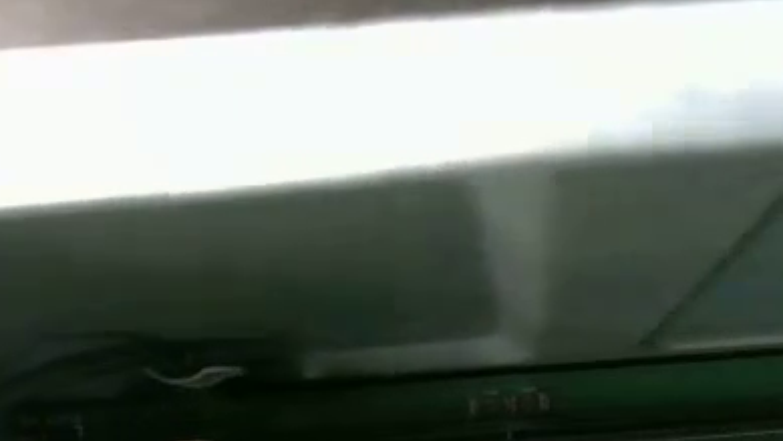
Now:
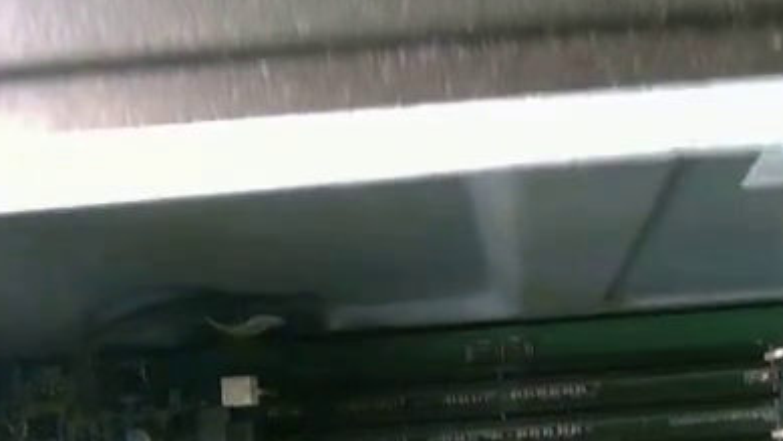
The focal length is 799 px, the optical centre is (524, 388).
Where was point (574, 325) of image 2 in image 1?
[600, 372]
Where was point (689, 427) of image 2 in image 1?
out of view
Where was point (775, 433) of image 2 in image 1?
out of view
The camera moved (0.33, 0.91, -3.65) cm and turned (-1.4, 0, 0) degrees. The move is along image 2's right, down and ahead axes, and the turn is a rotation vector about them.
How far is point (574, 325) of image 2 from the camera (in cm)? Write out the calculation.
In image 1: (600, 372)
Lens distortion: small
Without the rotation = (600, 372) rotated by (1.4, 0, 0) degrees = (600, 352)
Shift in y = 352 - 325 = 27 px
Pixels from centre = 352 - 388 = -36 px
Depth = (focal length · move down - pixels from centre · move ahead) / shift = (799 · 0.91 - (-36) · (-3.65)) / 27 = (727.09 - 131.4) / 27 = 595.69 / 27 = 22.1 cm
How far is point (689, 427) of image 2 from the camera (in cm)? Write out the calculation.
In image 1: out of view, so can't triangulate
Estimated depth ≈ 20.8 cm
